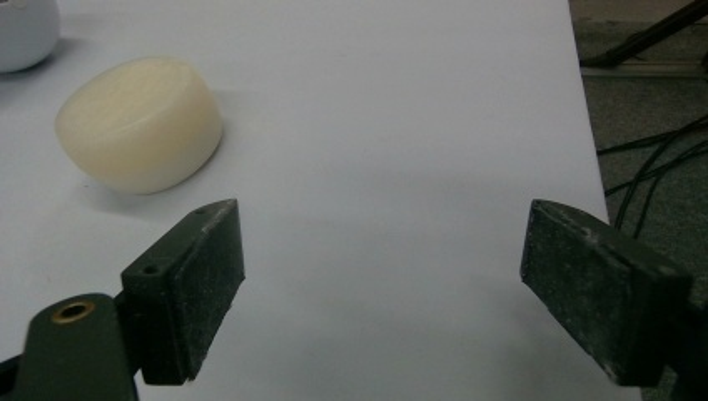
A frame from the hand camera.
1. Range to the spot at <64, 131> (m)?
That's 0.152 meters.
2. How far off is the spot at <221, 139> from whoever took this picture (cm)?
18.6 centimeters from the camera.
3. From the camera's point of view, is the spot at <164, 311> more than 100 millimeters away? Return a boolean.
False
